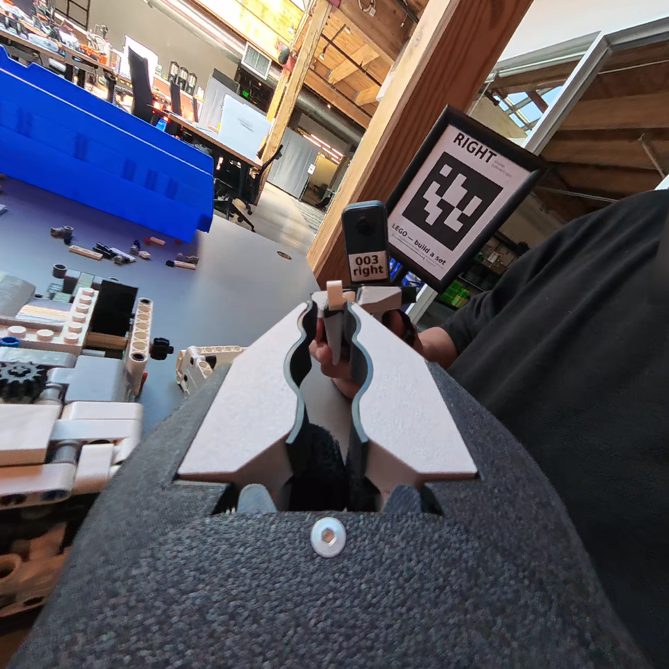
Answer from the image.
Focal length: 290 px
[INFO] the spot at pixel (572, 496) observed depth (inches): 8.5
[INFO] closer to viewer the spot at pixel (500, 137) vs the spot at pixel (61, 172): spot at pixel (61, 172)
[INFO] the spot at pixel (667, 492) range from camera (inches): 7.1
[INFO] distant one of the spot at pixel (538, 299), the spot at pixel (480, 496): spot at pixel (538, 299)
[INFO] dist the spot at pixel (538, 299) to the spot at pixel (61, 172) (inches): 22.5
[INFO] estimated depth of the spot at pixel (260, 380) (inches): 3.5
